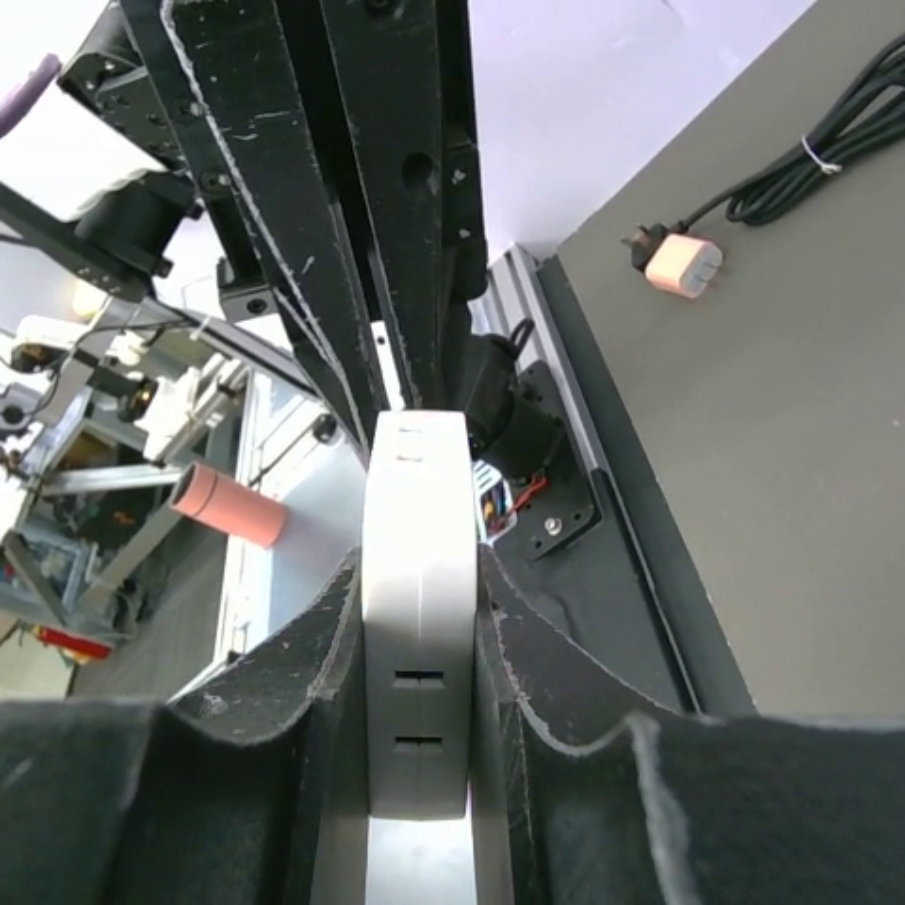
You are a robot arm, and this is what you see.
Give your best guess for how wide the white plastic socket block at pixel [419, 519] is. Around 16 mm
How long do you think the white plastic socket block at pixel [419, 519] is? Around 69 mm
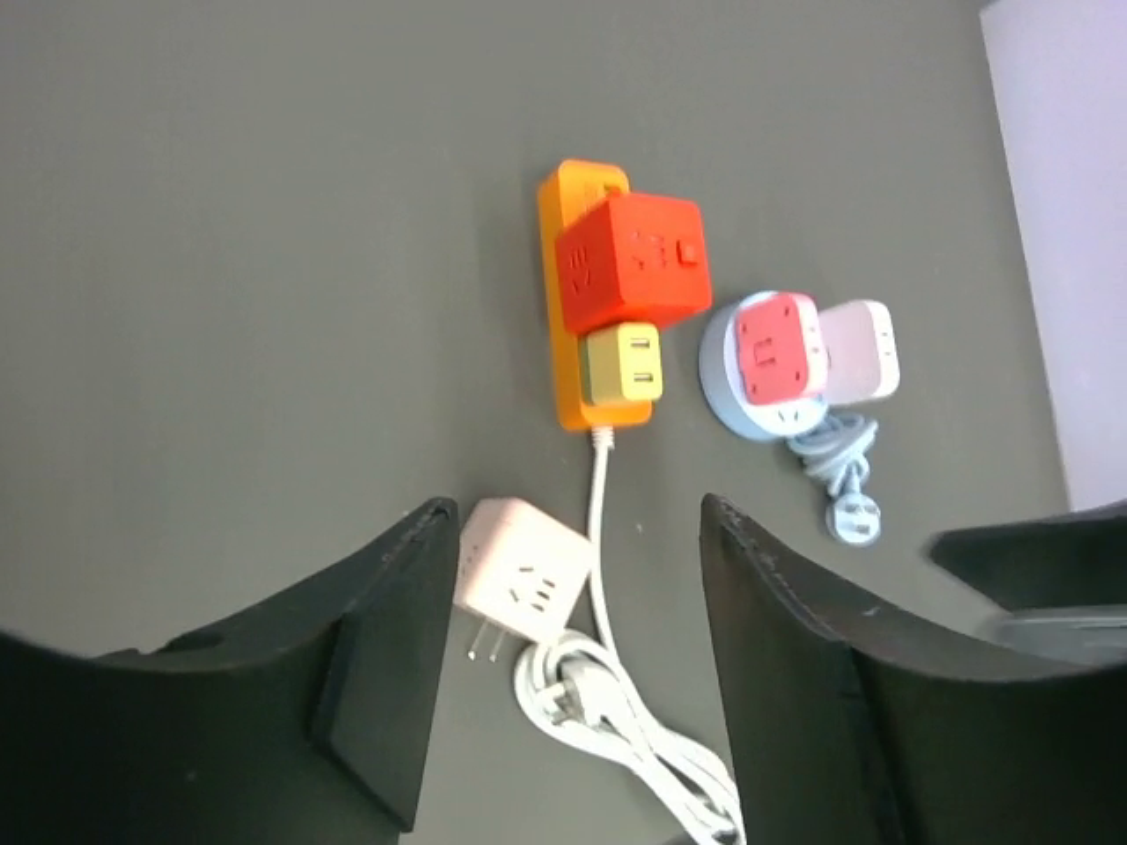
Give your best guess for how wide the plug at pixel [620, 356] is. Around 41 mm
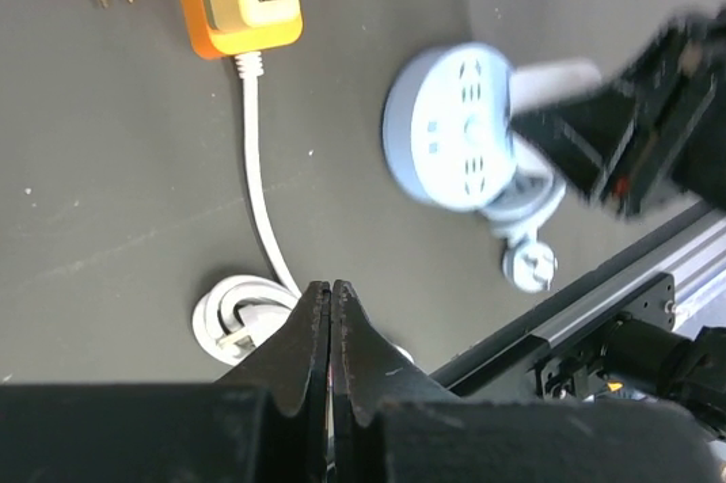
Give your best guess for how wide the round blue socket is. Around 82 mm
